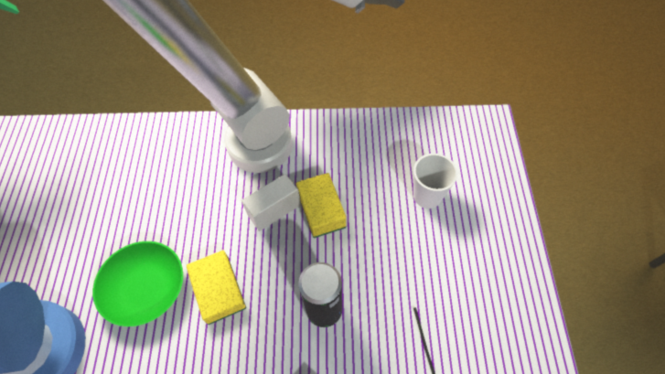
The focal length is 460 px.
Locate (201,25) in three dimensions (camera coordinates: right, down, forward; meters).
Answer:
(-0.151, -0.187, 0.540)

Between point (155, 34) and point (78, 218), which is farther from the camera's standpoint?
point (78, 218)

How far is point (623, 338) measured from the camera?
150.8 cm

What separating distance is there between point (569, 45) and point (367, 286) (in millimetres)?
2035

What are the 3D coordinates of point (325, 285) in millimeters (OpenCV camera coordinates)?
(-9, 120, 552)

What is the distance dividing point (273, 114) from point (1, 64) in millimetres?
2128

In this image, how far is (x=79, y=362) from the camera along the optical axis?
2.090 ft

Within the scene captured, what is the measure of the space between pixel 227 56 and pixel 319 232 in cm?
29.0

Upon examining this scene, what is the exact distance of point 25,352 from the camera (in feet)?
1.78

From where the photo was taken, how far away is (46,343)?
2.009 feet

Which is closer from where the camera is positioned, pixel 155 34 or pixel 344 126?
pixel 155 34

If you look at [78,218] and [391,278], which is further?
[78,218]

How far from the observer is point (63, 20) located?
2.33 m

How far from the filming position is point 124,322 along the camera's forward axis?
0.65 meters

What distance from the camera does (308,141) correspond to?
2.696ft

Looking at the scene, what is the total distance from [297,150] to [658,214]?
162.7 centimetres

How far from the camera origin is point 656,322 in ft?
5.02
